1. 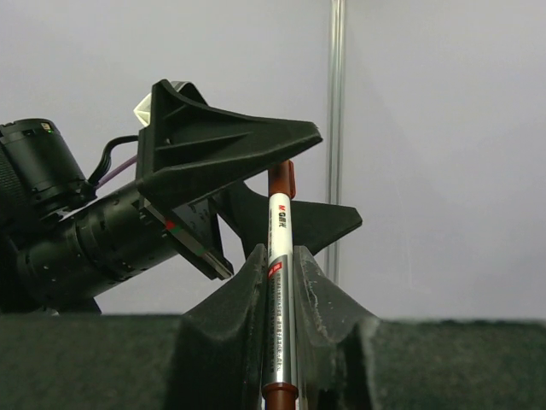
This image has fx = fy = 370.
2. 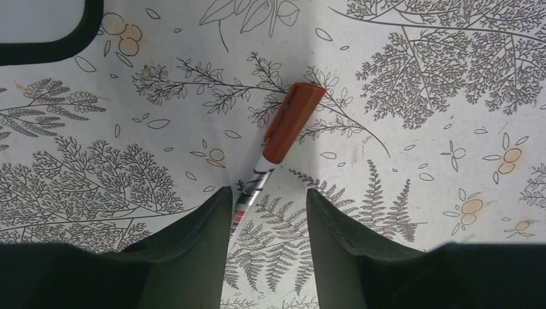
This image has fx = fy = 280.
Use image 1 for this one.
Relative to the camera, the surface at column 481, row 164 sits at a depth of 70.1 cm.
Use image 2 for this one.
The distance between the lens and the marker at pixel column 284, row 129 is 13.0 cm.
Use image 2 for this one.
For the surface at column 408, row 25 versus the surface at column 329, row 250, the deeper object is the surface at column 408, row 25.
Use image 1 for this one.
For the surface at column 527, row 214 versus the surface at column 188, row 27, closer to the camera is the surface at column 527, row 214.
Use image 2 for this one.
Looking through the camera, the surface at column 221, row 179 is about 15.0 cm away.
